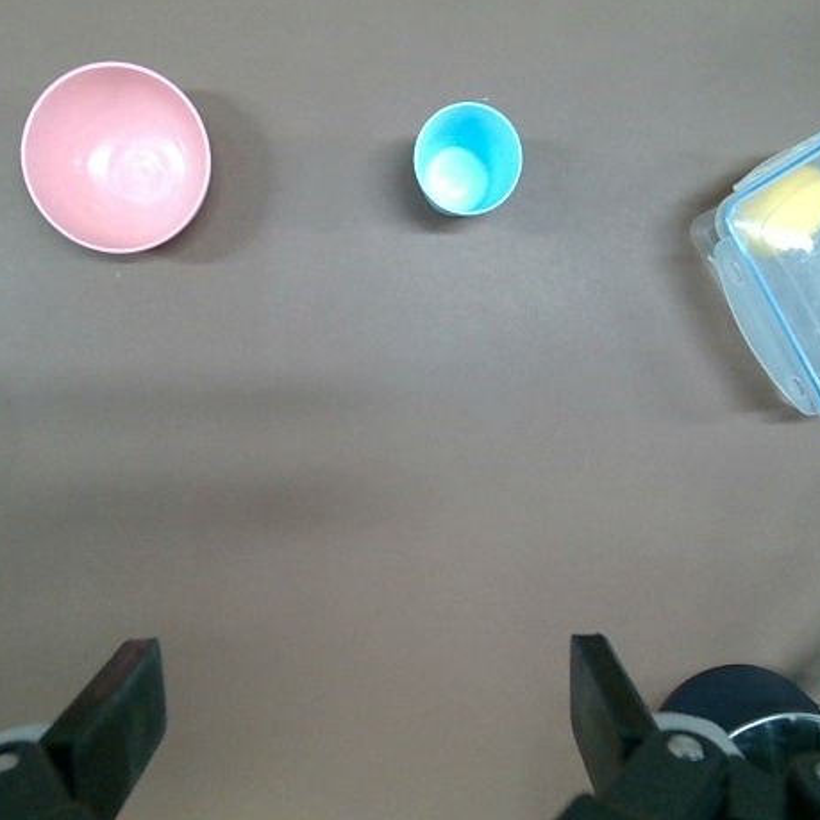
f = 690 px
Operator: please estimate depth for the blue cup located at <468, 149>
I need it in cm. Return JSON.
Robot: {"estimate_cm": 54.9}
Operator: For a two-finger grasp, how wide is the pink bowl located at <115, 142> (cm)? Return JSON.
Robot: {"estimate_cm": 13.4}
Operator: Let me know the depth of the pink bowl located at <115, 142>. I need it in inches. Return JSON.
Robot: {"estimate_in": 21.1}
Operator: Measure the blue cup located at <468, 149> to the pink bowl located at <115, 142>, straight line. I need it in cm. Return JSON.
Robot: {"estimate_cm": 27.7}
